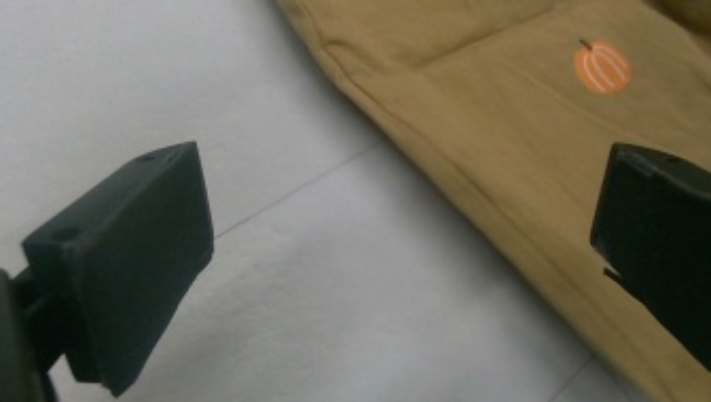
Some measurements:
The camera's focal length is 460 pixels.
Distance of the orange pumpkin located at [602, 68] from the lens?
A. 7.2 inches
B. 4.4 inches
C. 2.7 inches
A. 7.2 inches
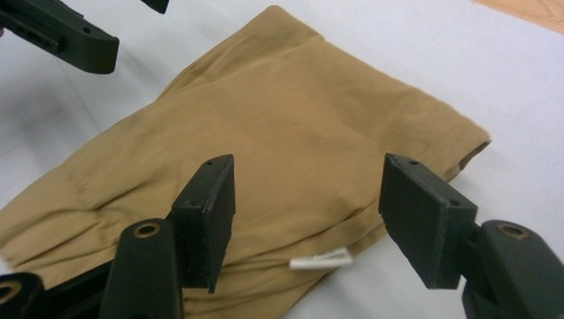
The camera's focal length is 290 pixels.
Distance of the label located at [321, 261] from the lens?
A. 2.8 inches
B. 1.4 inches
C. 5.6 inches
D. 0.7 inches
C. 5.6 inches
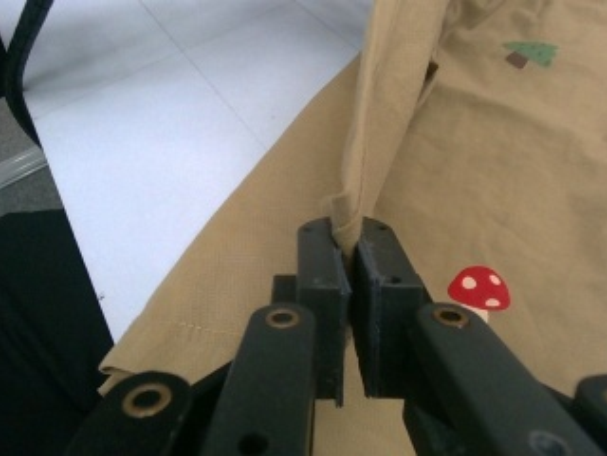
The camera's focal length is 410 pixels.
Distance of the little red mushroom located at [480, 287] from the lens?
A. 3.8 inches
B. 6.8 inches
B. 6.8 inches
